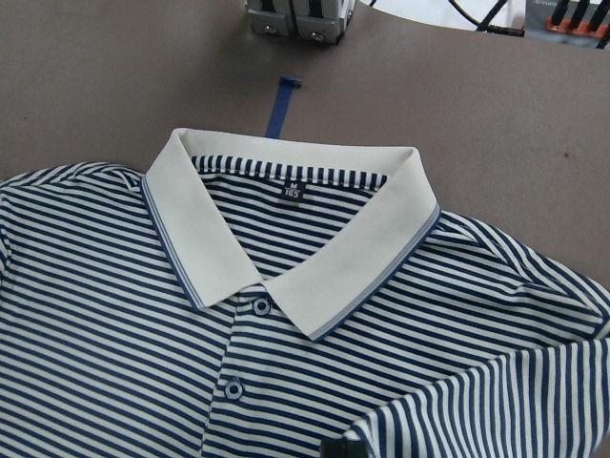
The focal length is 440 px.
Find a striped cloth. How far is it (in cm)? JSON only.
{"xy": [473, 355], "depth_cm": 25.2}
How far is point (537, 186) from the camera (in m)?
0.273
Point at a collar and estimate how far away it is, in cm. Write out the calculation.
Pixel: (318, 293)
Edges: (157, 227), (415, 248)
Apparent span = √((415 − 157)² + (248 − 227)²) = 259 px
Real span ≈ 16.1 cm
Distance from the camera = focal length × real span ÷ apparent span = 440 × 16.1 ÷ 259 = 27.4 cm
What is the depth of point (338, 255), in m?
0.270
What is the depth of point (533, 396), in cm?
24.0
